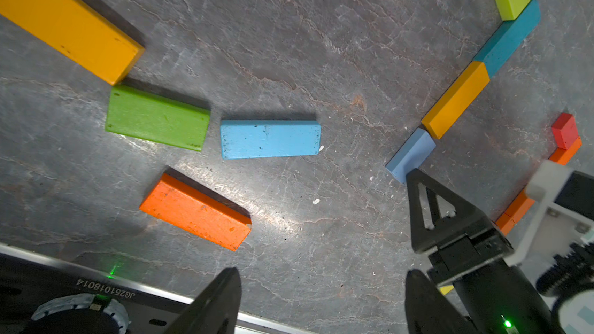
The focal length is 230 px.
the short pale-blue block near x=410, y=154 z-depth = 27.2 centimetres
fingertip advance needed to reach the orange block near x=195, y=215 = 9.5 centimetres
required lateral move for the orange block near x=195, y=215 = left
